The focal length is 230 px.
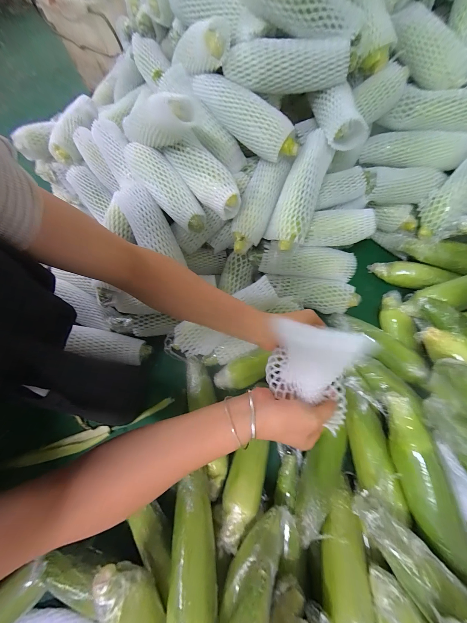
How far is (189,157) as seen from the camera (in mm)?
414

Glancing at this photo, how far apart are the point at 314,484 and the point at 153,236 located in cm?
48.4

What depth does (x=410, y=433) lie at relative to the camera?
0.326 m

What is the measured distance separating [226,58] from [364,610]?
0.806 metres

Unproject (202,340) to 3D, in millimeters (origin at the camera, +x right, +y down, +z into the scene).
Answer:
(-59, 56, 451)

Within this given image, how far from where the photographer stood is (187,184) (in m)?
0.432

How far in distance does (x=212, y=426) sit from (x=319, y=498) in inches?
8.80

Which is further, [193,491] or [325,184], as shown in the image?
[325,184]

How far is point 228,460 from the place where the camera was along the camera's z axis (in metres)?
0.403

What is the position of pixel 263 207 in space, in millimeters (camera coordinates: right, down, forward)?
(57, -200, 447)

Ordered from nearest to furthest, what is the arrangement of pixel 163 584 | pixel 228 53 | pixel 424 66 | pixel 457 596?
pixel 457 596 → pixel 163 584 → pixel 228 53 → pixel 424 66

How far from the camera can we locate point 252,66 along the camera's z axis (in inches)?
15.46

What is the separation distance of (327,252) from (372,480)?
1.334 feet

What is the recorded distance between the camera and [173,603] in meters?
0.274

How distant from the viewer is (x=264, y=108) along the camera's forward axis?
0.406m

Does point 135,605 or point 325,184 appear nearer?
point 135,605

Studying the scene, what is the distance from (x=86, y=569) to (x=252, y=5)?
0.886m

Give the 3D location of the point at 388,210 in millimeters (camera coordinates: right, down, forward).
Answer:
(352, -229, 531)

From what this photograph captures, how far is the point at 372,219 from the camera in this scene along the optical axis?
45.9 centimetres

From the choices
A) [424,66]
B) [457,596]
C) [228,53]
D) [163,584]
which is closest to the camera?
[457,596]

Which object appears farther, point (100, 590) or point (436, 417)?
point (436, 417)

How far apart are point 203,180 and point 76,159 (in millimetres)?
415

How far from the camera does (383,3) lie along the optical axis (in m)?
0.438
